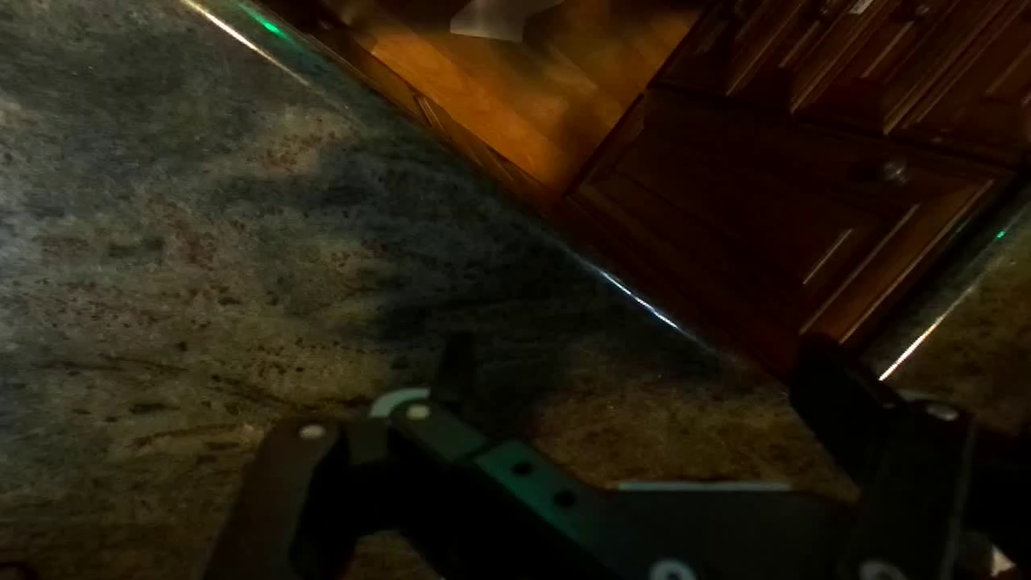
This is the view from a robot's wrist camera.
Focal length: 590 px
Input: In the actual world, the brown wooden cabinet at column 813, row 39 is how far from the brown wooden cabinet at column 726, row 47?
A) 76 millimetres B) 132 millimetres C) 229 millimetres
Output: C) 229 millimetres
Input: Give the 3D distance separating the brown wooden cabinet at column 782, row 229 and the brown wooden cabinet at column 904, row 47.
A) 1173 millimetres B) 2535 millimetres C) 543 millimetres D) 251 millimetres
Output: D) 251 millimetres
